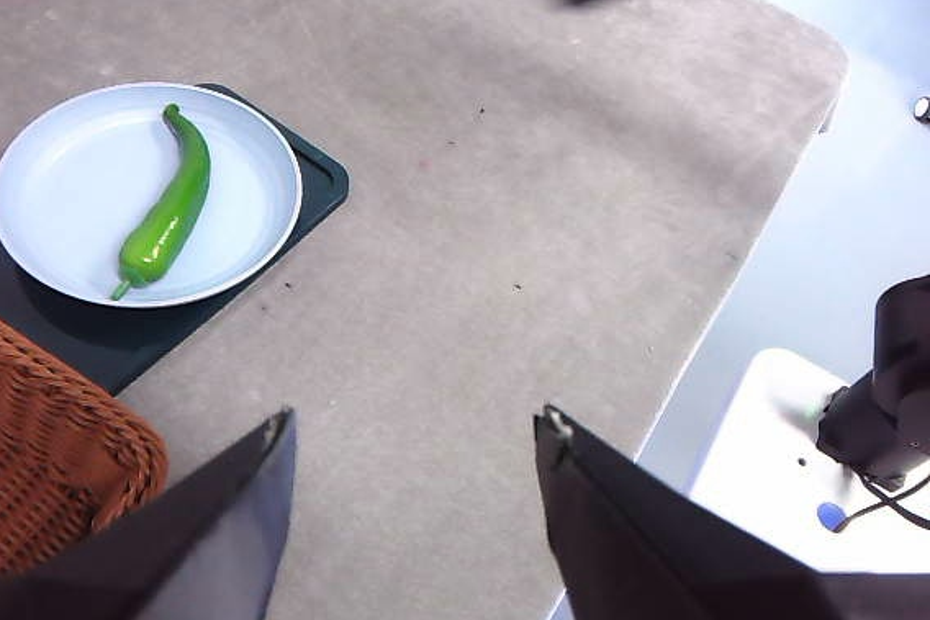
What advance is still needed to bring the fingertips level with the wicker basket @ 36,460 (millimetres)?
244 mm.

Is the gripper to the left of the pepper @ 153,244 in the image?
No.

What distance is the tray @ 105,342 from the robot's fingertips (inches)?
15.1 in.

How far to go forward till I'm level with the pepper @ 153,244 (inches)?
13.8 in.

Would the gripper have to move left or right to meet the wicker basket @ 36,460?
Left.

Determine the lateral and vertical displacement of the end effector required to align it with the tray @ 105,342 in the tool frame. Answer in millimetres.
Left by 194 mm, down by 126 mm.

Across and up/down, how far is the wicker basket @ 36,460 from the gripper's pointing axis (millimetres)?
Left by 214 mm, down by 169 mm.

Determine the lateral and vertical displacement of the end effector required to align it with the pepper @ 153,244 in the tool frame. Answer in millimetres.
Left by 174 mm, down by 76 mm.

